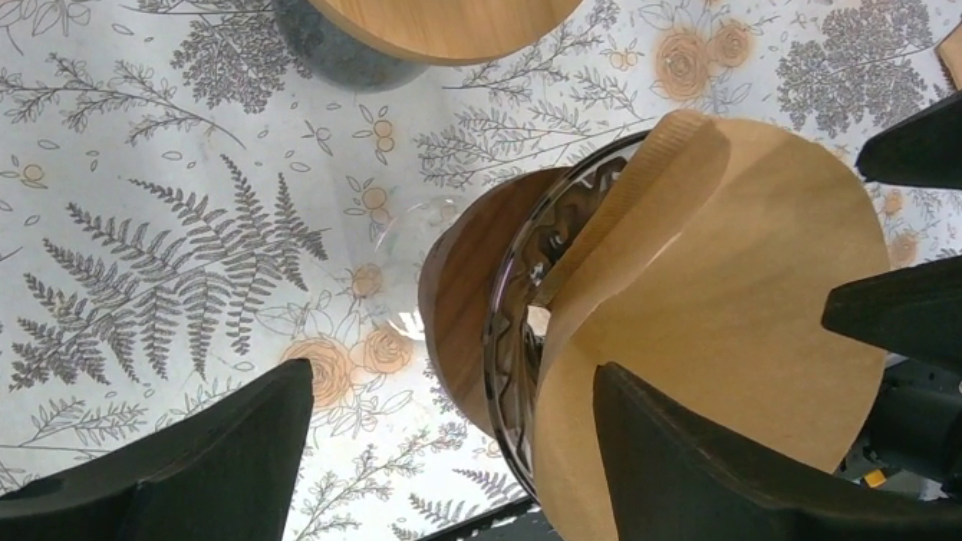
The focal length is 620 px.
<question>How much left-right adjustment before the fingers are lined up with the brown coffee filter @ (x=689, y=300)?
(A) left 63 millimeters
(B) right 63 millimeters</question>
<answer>B</answer>
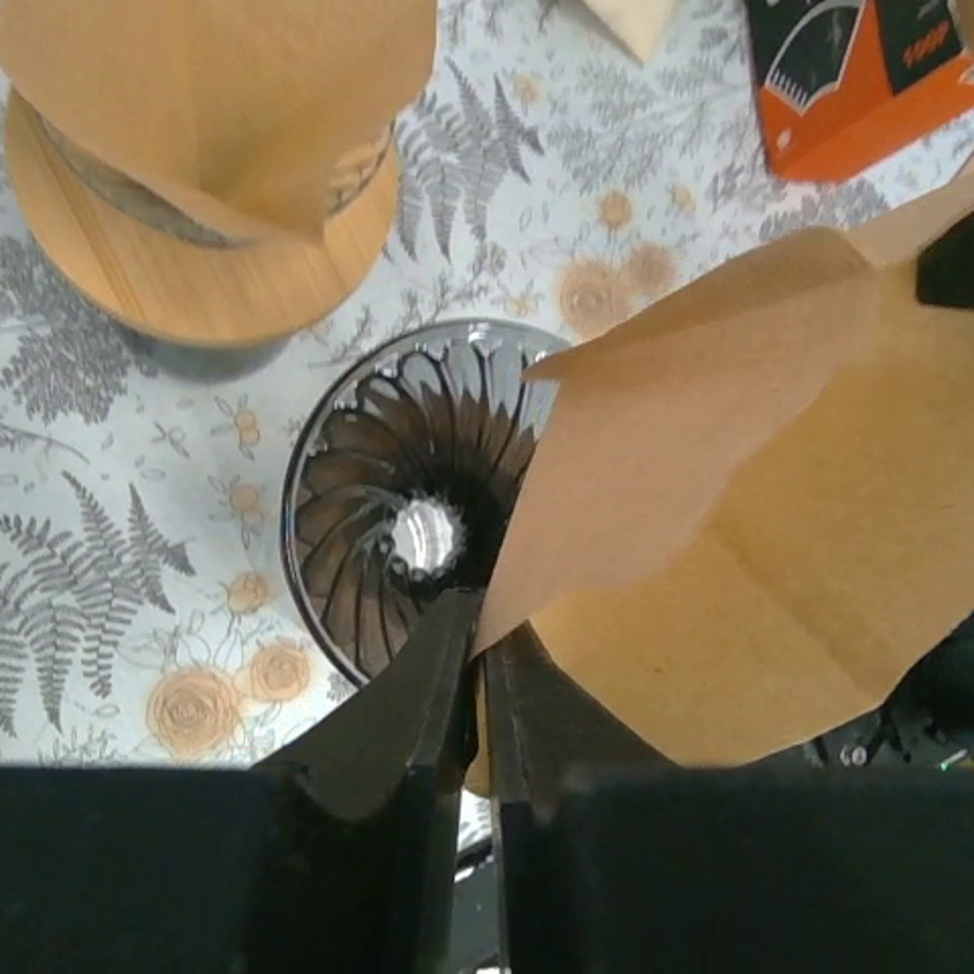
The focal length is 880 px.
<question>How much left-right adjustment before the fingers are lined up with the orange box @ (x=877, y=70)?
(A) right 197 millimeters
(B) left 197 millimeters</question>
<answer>A</answer>
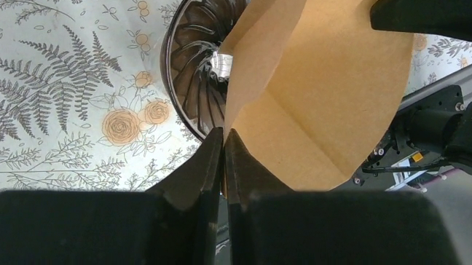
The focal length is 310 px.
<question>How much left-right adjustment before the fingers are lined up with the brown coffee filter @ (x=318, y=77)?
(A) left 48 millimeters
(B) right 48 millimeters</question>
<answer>B</answer>
